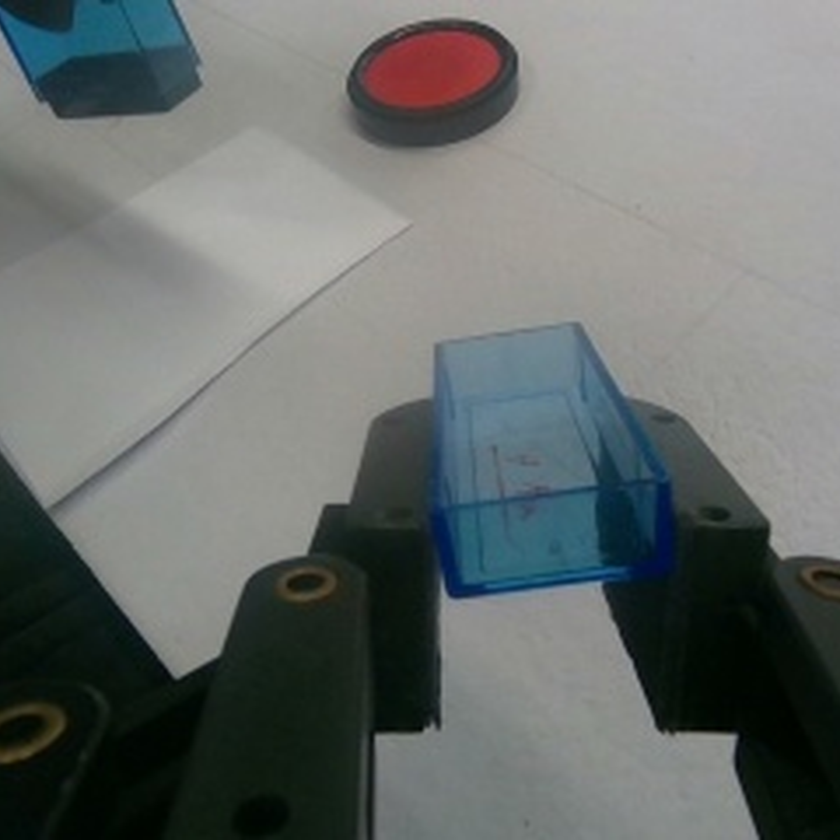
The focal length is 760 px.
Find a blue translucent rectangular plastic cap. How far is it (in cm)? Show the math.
Location: (512, 537)
Opposite edges: (433, 469), (653, 446)
Apparent size = √((653 − 433)² + (469 − 446)²) = 221 px
Physical size ≈ 2.5 cm
Distance from the camera = focal length × physical size / apparent size = 760 × 2.5 / 221 = 8.6 cm
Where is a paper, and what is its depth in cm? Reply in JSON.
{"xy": [96, 334], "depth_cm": 25.9}
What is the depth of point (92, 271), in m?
0.278
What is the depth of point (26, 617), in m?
0.217
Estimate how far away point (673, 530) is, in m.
0.076
